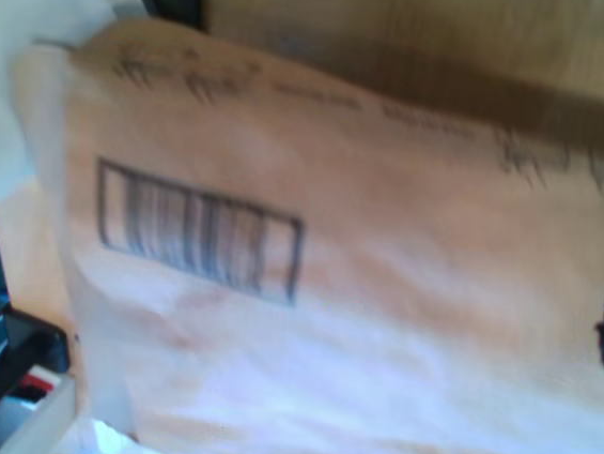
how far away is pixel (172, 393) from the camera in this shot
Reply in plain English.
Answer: 31.2 cm or so.
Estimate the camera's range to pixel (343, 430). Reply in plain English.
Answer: Around 28.1 cm.
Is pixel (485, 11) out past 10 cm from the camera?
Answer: Yep
